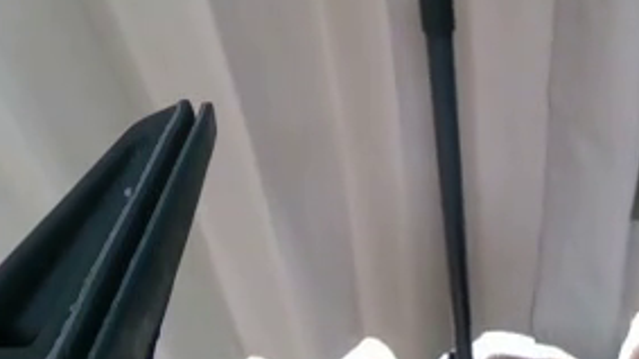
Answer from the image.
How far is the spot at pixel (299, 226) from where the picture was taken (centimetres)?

95.6 cm

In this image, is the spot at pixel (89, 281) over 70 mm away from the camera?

yes

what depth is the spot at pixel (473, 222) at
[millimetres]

1010 mm

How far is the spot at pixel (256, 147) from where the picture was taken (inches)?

33.3 in

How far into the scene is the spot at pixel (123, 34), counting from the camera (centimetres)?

81.4 cm

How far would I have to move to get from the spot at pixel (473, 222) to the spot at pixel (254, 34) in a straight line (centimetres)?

42.3 cm

